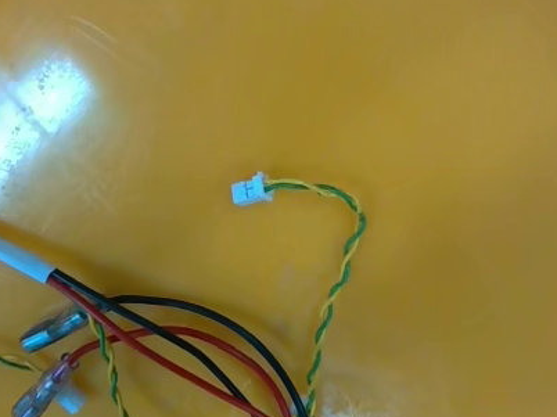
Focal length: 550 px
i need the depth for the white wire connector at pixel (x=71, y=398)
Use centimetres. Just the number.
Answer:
14.6
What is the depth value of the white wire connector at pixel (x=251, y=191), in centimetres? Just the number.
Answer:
12.4
